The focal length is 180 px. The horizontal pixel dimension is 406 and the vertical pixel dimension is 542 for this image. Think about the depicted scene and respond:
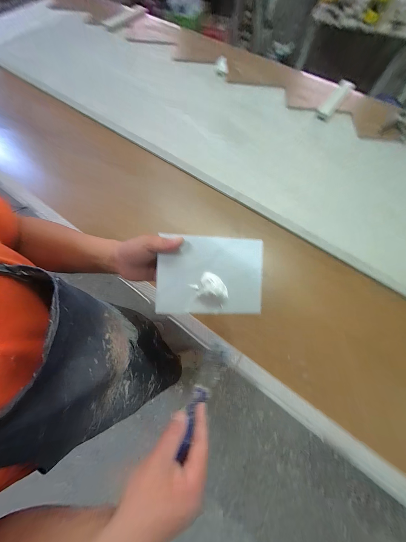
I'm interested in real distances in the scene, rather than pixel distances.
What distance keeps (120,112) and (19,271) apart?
1508 mm

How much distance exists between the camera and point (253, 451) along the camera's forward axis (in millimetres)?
1092

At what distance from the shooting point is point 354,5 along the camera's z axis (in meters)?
1.231

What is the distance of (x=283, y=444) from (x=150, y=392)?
3.258 feet

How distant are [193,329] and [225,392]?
3.348 feet

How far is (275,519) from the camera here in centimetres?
98.3

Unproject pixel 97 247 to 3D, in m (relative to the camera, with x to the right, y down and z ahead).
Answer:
(-0.189, -0.042, 0.331)

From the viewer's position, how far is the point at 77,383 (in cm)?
27.5

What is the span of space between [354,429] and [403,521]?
5.390 feet

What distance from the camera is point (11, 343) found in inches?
8.03

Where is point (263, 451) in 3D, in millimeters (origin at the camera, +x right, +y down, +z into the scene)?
(357, 1061, 1083)

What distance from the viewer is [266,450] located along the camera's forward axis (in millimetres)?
1081

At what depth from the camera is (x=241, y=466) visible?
3.552ft

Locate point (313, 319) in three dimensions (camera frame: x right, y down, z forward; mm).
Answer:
(295, 128, 489)

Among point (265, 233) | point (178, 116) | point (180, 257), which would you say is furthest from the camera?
point (178, 116)

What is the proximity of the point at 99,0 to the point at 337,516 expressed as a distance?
10.539 feet

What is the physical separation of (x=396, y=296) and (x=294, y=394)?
1.283 ft

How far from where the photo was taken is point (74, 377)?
272mm

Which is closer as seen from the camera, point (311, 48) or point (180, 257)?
point (180, 257)

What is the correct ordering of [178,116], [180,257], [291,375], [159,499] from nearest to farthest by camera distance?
[159,499] → [180,257] → [291,375] → [178,116]

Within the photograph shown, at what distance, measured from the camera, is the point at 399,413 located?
41.7cm

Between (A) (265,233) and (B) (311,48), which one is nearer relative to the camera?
(A) (265,233)
